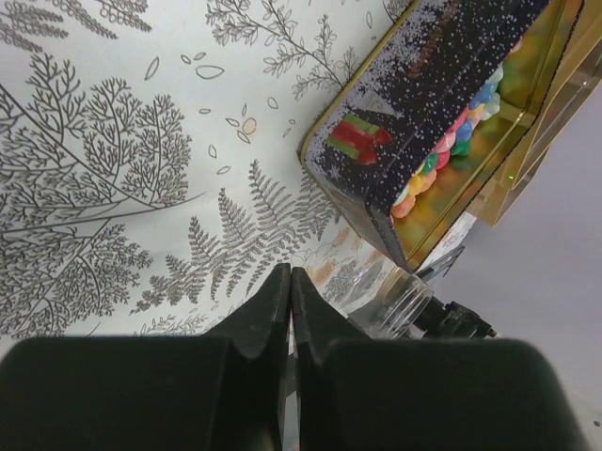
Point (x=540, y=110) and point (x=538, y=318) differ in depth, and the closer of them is point (x=540, y=110).
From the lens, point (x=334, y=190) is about 19.7cm away.
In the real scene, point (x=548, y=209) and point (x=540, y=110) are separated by 54.0cm, point to point.
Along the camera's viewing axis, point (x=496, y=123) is 31.3cm out.
